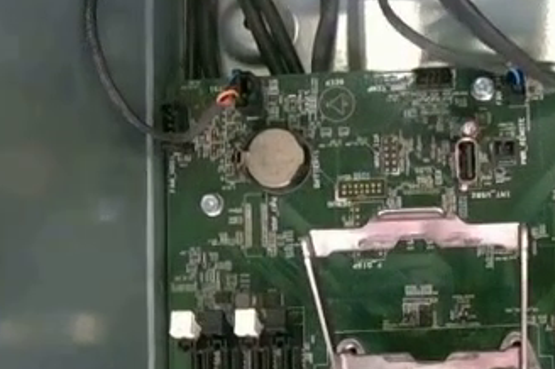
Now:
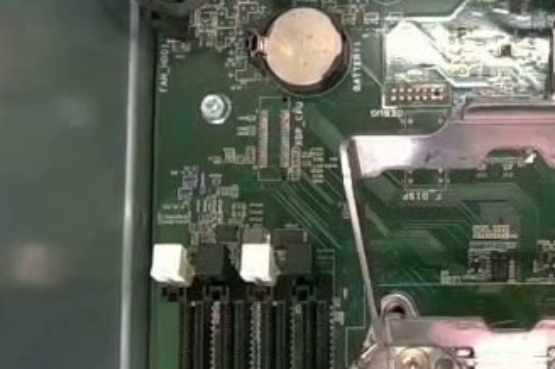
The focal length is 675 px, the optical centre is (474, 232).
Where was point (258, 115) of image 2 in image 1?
[243, 208]
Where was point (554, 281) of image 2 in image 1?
[466, 325]
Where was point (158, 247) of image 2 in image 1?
[173, 313]
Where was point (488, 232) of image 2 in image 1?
[416, 291]
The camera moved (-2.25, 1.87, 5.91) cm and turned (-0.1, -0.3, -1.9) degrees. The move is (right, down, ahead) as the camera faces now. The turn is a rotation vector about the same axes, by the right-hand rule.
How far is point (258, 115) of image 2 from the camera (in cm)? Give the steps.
Match in image 1: (243, 208)
Lens distortion: small
Without the rotation = (243, 208) rotated by (0.1, 0.3, 1.9) degrees = (248, 199)
Parallax in y = 199 - 115 = 84 px
Pixels from centre = 199 - 232 = -33 px
Depth = (focal length * move down - pixels from centre * move ahead) / parallax = (675 * 1.87 - (-33) * 5.91) / 84 = (1262.25 - (-195.03)) / 84 = 1457.28 / 84 = 17.3 cm
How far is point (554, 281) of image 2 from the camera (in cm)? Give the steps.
Match in image 1: (466, 325)
Lens distortion: small
Without the rotation = (466, 325) rotated by (0.1, 0.3, 1.9) degrees = (466, 324)
Parallax in x = 466 - 554 = -88 px
Pixels from centre = 466 - 474 = -8 px
Depth = (focal length * move right - pixels from centre * move ahead) / parallax = (675 * (-2.25) - (-8) * 5.91) / (-88) = (-1518.75 - (-47.28)) / (-88) = -1471.47 / (-88) = 16.7 cm
